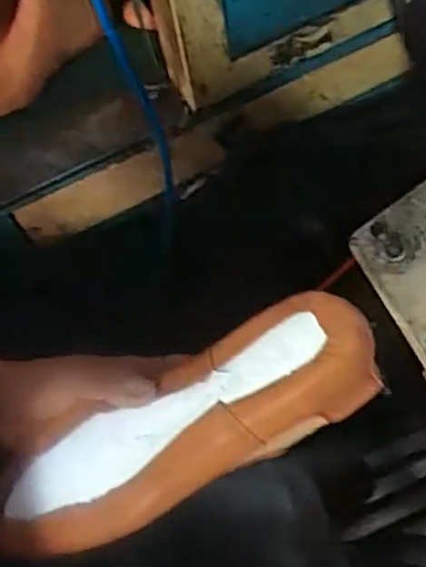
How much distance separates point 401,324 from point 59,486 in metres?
0.416

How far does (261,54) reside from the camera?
86.8cm

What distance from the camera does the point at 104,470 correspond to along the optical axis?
1.443 ft

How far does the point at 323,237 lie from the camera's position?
1.176 metres

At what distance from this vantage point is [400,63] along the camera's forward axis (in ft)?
3.459

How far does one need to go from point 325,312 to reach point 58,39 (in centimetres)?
66.5

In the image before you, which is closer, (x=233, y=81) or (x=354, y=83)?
(x=233, y=81)

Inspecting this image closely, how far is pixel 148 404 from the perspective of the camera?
0.450m

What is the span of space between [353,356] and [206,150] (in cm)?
62.1

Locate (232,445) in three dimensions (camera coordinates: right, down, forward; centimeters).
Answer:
(1.3, 10.5, 42.8)

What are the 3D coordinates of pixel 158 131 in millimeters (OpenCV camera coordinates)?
(-72, -208, 932)

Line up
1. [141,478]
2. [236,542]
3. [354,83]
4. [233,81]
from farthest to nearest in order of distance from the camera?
[354,83], [233,81], [236,542], [141,478]

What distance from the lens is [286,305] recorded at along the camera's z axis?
45.0 cm

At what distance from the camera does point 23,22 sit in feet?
3.050

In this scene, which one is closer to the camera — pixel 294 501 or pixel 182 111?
pixel 294 501

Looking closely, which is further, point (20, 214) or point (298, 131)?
point (298, 131)

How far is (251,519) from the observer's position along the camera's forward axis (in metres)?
0.603

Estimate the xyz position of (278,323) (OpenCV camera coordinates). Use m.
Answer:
(0.045, 0.028, 0.453)

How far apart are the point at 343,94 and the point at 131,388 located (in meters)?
0.754

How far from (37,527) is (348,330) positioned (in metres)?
0.241

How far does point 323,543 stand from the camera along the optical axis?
0.593 metres

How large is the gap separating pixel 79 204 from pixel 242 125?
0.858 feet

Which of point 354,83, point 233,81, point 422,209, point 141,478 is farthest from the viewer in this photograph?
point 354,83
